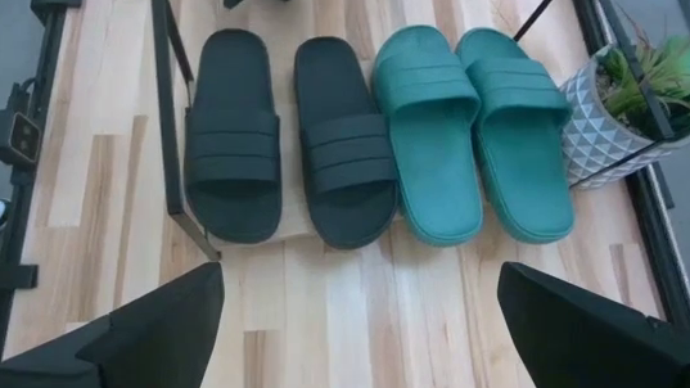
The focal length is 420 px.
Estimate how far the spot at (23,148) lies from the spot at (162,306) in the physical scene.
That's roughly 46.4 centimeters.
Depth comparison between the spot at (639,130) and the spot at (201,355): which is farther?
I think the spot at (639,130).
How far does the camera sit from the spot at (162,306)?
7.6 centimeters, roughly.
Tell me the distance between the camera and the spot at (23,148).
It's about 42.0 centimeters away.
Could you work out the distance between the spot at (201,355) and the spot at (429,324)?
Around 40.6 centimeters, point to point.
distance from camera to the spot at (572,315)?
8.1 centimeters, roughly.
I need the depth offset of the spot at (429,324) relative to the spot at (266,139), please.
It's 6.0 centimeters farther away.
Can you estimate how far the spot at (639,130) is from the spot at (266,139)?
Around 37.5 centimeters.
